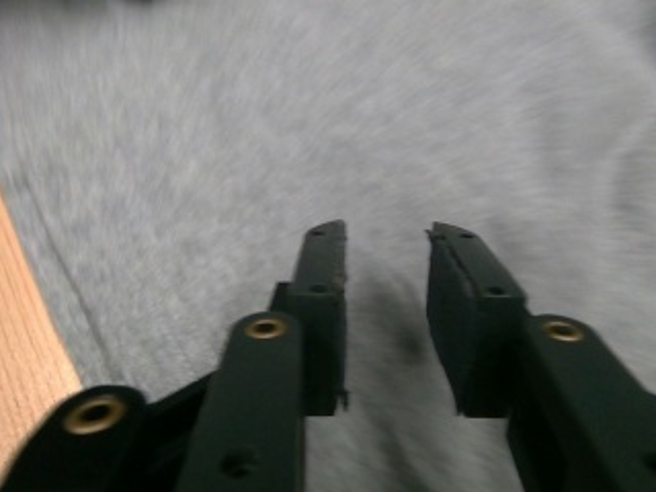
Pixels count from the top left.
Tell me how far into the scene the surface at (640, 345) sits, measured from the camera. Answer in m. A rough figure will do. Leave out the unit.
0.11
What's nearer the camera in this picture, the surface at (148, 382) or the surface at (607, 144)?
surface at (148, 382)
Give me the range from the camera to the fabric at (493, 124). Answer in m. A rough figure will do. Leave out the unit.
0.15
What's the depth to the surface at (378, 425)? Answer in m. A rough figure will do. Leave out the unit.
0.11
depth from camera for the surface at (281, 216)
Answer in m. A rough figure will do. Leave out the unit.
0.14
